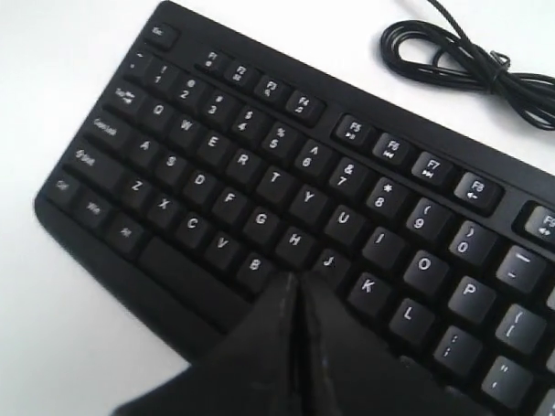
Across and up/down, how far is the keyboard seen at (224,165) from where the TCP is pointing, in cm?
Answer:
3.3 centimeters left, then 1.4 centimeters up.
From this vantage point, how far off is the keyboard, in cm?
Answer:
~21.8 centimeters.
